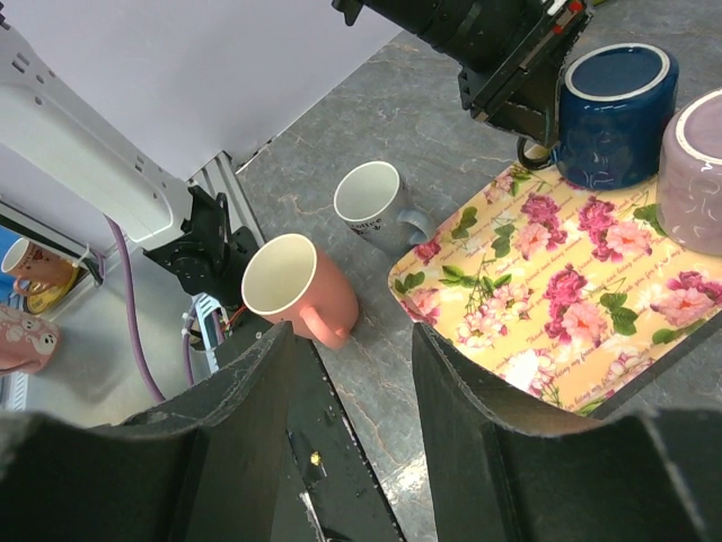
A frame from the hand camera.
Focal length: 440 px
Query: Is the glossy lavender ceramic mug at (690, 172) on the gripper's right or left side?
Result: right
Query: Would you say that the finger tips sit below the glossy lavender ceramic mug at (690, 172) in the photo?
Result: yes
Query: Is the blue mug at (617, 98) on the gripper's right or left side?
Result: right
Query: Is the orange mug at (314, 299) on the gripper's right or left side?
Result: left
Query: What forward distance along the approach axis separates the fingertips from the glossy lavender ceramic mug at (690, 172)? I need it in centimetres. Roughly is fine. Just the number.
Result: 15
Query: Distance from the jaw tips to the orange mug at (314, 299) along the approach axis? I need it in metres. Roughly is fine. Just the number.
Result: 0.15
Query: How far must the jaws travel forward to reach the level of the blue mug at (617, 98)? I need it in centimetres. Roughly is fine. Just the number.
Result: 22
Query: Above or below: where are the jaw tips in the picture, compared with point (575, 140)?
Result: below
